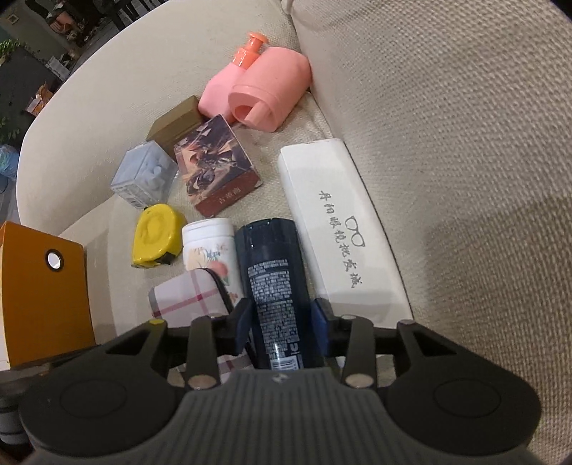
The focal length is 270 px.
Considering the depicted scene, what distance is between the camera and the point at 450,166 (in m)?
0.09

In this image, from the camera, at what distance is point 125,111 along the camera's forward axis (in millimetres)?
260

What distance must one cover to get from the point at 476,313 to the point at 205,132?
0.24m

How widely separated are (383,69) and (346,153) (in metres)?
0.08

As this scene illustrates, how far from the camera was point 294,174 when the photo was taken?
180 mm

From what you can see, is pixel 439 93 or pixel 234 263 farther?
pixel 234 263

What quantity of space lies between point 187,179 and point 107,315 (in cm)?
17.4

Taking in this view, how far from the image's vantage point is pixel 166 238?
0.20 m

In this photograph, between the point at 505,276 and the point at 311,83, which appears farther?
the point at 311,83

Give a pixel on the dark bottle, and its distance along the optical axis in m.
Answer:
[273, 282], 0.159 m

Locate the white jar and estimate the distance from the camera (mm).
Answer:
(211, 246), 180 mm

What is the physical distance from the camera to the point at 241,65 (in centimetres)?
21.6

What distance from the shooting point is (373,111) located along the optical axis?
0.432 ft

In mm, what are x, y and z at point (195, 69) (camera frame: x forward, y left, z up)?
(244, 103, 195)

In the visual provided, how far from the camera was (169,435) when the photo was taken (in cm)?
4.1

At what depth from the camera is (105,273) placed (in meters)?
0.25

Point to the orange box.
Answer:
(43, 297)

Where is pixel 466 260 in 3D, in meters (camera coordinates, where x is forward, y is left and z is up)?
(0.092, -0.074, -0.008)

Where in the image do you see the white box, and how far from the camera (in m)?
[340,229], 0.165 m

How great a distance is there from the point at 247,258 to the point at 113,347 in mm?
110

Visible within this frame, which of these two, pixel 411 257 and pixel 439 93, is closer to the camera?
pixel 439 93
